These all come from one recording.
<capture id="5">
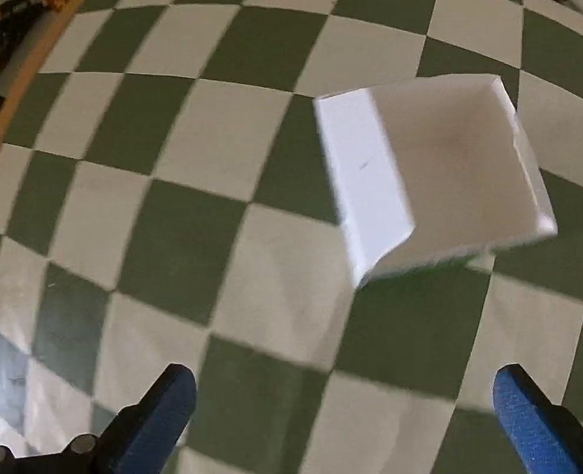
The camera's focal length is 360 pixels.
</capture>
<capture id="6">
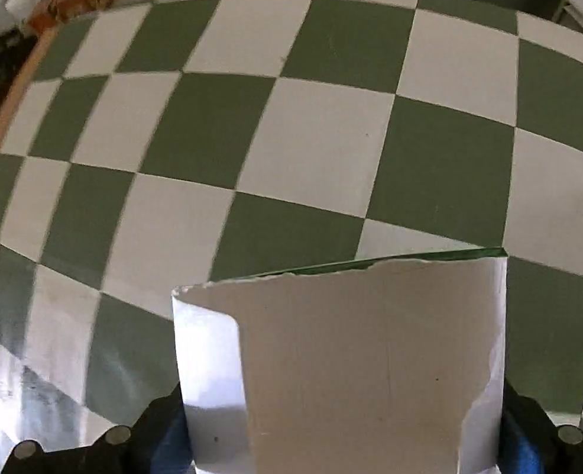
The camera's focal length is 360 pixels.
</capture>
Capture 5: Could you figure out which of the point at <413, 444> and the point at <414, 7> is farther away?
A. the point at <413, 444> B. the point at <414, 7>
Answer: B. the point at <414, 7>
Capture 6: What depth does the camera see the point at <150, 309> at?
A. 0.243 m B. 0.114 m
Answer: A. 0.243 m
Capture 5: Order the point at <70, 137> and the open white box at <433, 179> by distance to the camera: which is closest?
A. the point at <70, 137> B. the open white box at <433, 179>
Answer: B. the open white box at <433, 179>
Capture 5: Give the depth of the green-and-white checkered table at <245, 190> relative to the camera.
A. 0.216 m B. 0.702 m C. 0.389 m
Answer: A. 0.216 m
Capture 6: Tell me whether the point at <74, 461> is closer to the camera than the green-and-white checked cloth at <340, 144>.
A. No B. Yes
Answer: B. Yes
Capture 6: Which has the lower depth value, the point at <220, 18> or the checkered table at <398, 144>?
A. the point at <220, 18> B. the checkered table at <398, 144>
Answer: B. the checkered table at <398, 144>
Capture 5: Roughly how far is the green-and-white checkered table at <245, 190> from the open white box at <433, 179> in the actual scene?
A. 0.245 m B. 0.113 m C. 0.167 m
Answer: B. 0.113 m
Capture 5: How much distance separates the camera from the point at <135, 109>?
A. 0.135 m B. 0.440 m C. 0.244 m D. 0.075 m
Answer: C. 0.244 m
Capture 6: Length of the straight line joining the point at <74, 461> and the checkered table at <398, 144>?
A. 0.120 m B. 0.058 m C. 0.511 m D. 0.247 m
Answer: D. 0.247 m
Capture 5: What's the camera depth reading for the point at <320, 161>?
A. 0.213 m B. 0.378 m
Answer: A. 0.213 m
